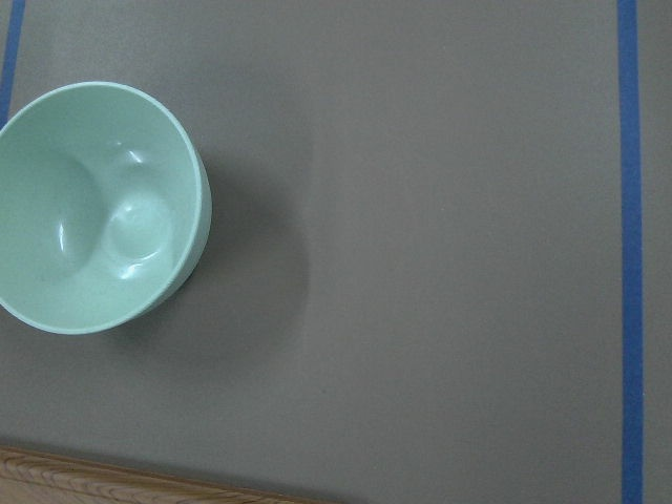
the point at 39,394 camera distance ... 30.9 cm
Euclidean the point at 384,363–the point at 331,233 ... 8.2 cm
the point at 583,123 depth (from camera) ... 27.8 cm
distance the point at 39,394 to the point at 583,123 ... 36.9 cm
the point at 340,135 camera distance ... 30.0 cm
